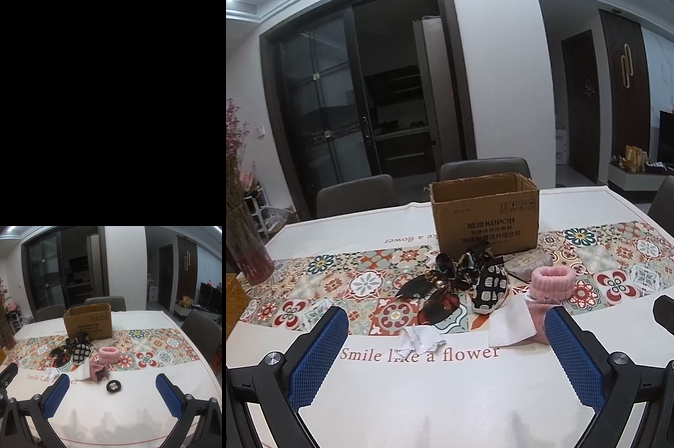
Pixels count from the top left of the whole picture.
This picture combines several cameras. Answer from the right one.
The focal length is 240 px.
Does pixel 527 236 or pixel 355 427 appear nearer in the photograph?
pixel 355 427

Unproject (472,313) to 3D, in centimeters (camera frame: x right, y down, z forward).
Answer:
(4.1, 16.1, 41.2)

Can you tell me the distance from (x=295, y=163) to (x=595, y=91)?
3429mm

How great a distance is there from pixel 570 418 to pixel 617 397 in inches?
11.20

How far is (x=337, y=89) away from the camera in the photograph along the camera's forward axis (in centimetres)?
145.9

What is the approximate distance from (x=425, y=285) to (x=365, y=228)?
0.403 m

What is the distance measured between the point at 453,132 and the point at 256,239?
1.505 m

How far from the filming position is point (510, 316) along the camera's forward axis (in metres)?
0.362

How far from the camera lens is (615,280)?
0.413 meters

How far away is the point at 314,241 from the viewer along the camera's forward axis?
29.67 inches

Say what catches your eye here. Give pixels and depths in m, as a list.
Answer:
- dark patterned scarf (440, 293): 0.443 m
- open cardboard box (485, 212): 0.494 m
- white tablecloth (449, 404): 0.263 m

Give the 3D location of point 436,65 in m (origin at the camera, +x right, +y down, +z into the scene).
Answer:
(-0.095, -1.177, 1.492)

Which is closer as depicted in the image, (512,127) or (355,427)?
(355,427)

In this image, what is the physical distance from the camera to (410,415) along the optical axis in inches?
9.87

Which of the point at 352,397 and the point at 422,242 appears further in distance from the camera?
the point at 422,242

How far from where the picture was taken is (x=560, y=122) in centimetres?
339.1

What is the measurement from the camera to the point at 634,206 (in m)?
0.664

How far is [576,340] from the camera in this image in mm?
77
